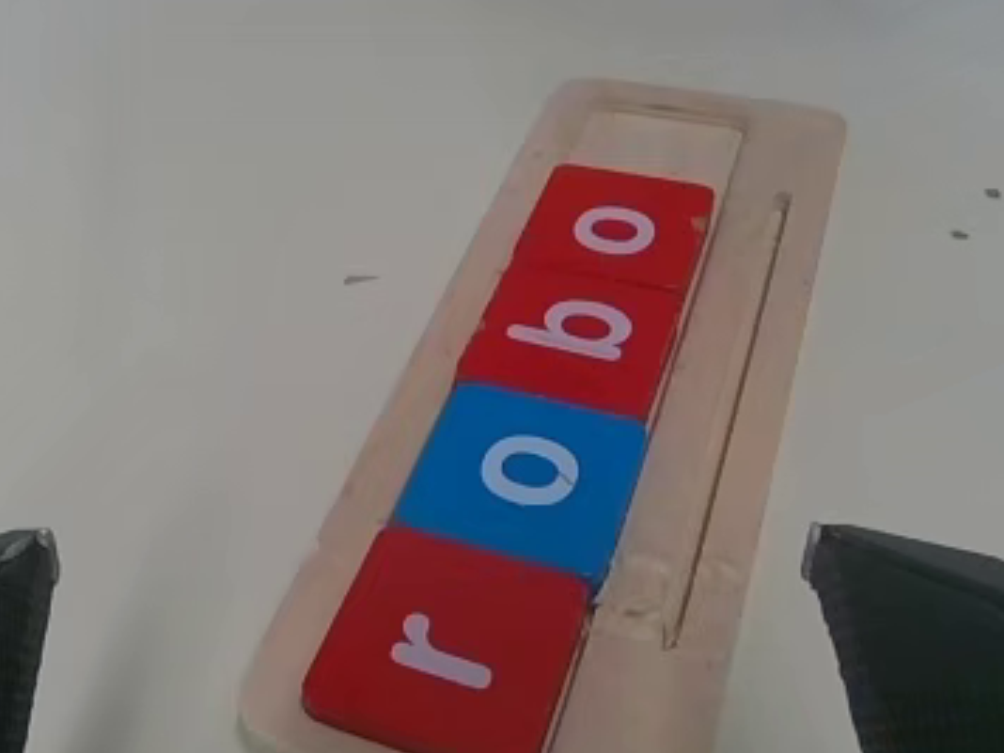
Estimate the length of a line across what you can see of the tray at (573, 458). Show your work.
Physical span ≈ 5.6 cm
Endpoints: (388, 405), (762, 512)
Apparent span = √((762 − 388)² + (512 − 405)²) = 389 px
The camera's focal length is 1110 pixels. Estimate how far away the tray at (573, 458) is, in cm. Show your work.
Distance = focal length × physical span / apparent span = 1110 × 5.6 / 389 = 16.0 cm
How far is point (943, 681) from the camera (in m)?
0.082
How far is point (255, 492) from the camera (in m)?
0.169
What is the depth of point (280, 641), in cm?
14.4
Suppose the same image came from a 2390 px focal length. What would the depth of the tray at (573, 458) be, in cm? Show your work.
Distance = focal length × physical span / apparent span = 2390 × 5.6 / 389 = 34.4 cm
